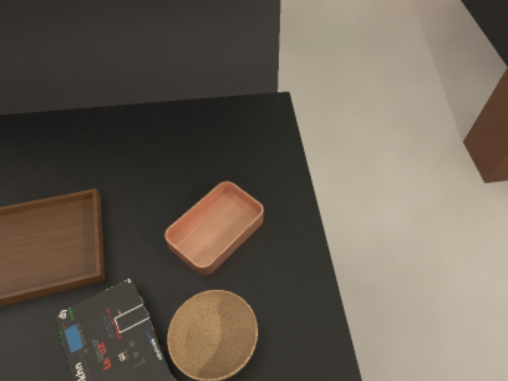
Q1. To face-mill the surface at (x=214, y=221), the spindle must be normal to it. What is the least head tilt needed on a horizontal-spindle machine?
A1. 90 degrees.

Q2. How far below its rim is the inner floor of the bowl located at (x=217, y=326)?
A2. 1 inch.

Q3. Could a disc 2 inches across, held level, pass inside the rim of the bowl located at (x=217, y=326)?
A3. Yep.

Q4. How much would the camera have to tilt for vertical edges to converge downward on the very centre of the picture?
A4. 34 degrees.

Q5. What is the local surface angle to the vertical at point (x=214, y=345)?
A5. 90 degrees.

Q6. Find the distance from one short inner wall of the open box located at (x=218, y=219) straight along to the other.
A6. 4 inches.

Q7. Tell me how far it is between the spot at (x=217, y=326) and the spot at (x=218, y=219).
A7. 5 inches.

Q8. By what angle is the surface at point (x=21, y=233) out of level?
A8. 0 degrees.

